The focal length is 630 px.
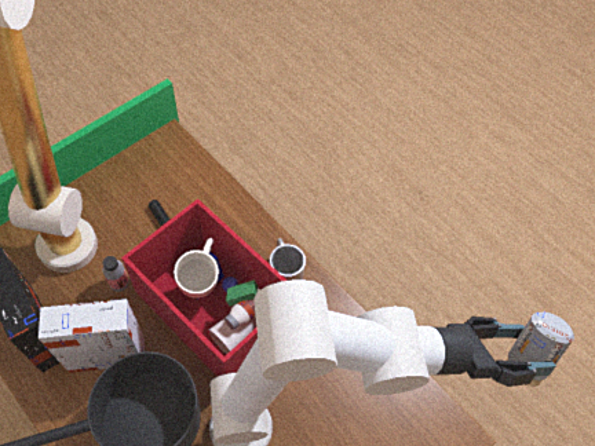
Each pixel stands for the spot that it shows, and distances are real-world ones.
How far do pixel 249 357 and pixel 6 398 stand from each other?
141.5cm

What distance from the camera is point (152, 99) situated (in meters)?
1.520

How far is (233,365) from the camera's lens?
1204 millimetres

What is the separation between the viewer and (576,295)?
2234mm

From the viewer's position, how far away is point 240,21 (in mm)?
2837

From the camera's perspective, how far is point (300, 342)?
742 mm

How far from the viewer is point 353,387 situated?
130.4 centimetres

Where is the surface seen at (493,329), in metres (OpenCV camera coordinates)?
(0.317, 0.173, 1.017)

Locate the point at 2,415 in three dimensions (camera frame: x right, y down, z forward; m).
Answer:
(-0.913, 0.594, 1.925)

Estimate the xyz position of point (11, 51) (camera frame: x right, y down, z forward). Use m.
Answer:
(-0.451, -0.270, 0.989)

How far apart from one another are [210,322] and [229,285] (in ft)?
0.295

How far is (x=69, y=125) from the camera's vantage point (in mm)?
2495

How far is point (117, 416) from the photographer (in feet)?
4.087

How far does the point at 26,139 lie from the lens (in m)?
1.108

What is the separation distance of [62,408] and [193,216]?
0.467 meters

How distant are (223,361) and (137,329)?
0.213 m
